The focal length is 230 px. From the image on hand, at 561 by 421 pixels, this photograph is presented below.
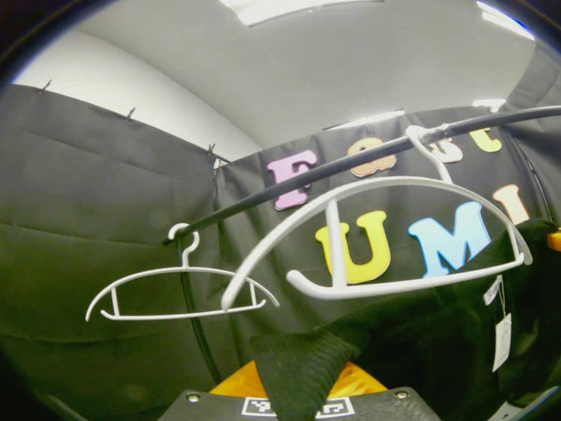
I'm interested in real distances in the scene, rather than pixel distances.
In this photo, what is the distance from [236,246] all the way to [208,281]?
268 millimetres

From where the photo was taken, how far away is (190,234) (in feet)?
1.459

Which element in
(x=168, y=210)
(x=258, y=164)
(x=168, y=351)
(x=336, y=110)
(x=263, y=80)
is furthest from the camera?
(x=336, y=110)

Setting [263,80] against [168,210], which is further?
[263,80]

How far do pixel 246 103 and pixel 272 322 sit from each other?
2266 millimetres

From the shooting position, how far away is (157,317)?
364 mm

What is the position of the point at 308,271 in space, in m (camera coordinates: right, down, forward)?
(0.129, 0.321, 1.017)

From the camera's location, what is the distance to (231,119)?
2337mm

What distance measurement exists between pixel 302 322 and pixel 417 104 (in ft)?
9.506

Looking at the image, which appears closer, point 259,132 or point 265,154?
point 265,154

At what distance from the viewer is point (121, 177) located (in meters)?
0.897

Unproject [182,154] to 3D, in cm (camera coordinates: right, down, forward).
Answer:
(-64.0, -42.3, 134.2)

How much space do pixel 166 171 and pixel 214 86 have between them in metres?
1.319

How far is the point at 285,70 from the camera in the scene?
1.802m

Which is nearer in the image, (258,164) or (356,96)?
(258,164)

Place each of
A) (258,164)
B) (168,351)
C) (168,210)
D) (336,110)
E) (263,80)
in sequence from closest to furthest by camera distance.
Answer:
1. (168,351)
2. (168,210)
3. (258,164)
4. (263,80)
5. (336,110)

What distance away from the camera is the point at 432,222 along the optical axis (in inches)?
32.71

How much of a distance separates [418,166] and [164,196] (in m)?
1.300

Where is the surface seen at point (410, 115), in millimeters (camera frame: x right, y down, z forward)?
(728, -643, 1042)

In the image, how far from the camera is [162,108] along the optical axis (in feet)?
4.640

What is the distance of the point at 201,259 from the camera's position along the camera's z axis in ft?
3.682

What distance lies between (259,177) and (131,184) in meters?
0.747

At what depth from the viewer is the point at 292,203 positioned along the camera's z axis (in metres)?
1.205
